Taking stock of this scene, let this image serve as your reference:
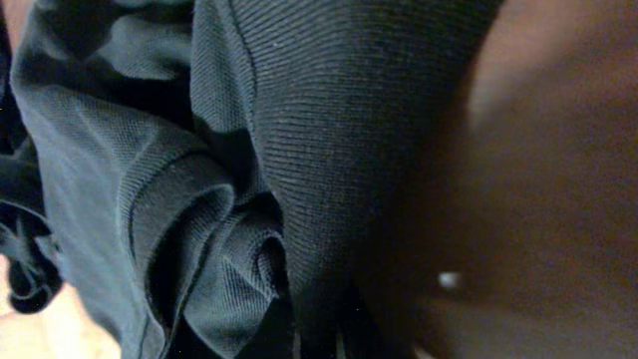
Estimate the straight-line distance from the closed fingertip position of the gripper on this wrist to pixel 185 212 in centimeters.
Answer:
4.6

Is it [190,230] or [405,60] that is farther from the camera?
[190,230]

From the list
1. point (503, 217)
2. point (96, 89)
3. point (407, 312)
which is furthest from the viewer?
point (96, 89)

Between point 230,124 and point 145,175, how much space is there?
0.106 ft

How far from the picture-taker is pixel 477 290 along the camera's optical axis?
6.9 cm

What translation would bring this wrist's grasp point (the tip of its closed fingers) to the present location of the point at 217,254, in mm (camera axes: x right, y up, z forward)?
(-30, 11, 4)

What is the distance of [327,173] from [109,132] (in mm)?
83

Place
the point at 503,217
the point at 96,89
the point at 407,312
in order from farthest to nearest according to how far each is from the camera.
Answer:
1. the point at 96,89
2. the point at 407,312
3. the point at 503,217

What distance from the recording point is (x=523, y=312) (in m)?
0.064

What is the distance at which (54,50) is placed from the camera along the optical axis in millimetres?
137

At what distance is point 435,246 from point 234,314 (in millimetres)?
65

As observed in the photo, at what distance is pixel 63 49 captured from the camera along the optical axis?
0.137 metres

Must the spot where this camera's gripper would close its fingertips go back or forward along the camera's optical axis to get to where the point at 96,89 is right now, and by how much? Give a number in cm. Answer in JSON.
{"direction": "forward", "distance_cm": 3.7}

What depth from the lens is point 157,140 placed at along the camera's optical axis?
0.102 m

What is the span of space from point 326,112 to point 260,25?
2.7 cm

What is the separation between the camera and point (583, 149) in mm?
52

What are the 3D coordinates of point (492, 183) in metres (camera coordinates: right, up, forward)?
(0.034, -0.001, 0.063)

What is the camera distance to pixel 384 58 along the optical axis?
0.063 m

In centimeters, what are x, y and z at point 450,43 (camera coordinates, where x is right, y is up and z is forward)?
(2.5, 2.5, 6.1)

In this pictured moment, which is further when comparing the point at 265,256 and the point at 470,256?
the point at 265,256

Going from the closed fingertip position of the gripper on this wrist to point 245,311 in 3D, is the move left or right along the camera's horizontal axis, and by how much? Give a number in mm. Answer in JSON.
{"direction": "left", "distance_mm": 21}

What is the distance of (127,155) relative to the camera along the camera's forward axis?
10.5cm

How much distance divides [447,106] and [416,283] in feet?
0.141

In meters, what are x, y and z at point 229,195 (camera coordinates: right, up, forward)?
(-0.026, -0.005, 0.097)

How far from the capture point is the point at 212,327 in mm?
109

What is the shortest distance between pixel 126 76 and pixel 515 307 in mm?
148

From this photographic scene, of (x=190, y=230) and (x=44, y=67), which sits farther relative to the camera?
(x=44, y=67)
